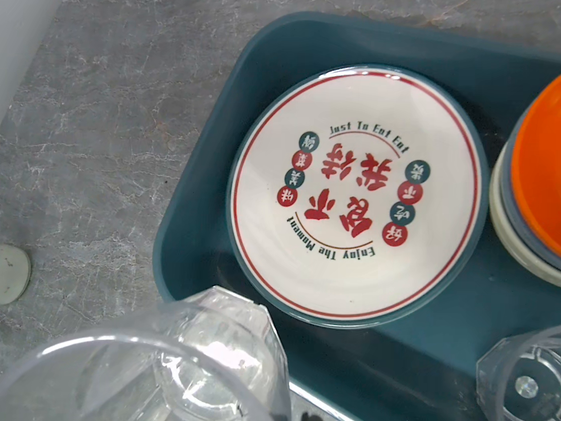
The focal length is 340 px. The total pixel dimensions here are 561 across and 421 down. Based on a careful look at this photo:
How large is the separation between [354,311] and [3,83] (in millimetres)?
611

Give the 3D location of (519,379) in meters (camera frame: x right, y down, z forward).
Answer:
(0.170, 0.112, 0.228)

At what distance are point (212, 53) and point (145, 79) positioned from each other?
0.09m

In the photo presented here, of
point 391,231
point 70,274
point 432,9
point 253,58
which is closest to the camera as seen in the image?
point 391,231

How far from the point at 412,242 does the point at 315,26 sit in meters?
0.18

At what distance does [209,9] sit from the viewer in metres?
0.43

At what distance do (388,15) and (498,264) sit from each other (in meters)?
0.25

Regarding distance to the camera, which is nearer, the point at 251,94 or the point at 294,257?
the point at 294,257

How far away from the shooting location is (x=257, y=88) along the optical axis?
315 millimetres

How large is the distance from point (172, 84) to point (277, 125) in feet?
0.57

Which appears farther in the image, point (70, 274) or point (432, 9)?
point (70, 274)

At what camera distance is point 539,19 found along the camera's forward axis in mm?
303

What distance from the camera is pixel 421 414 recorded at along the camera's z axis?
235 mm

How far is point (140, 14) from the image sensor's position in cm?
46.4

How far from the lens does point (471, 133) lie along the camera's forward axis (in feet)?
0.80

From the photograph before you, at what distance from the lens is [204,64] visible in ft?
1.33

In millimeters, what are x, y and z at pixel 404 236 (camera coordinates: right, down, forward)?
(94, 19, 253)

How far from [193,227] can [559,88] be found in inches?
10.30

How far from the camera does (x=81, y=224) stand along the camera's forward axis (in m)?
0.40

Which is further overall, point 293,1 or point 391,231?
point 293,1

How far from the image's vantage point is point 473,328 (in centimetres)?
24.7

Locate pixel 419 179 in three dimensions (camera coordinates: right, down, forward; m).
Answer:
(0.107, -0.021, 0.262)

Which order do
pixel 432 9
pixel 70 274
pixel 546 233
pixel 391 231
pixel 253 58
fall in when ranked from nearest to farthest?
1. pixel 546 233
2. pixel 391 231
3. pixel 253 58
4. pixel 432 9
5. pixel 70 274
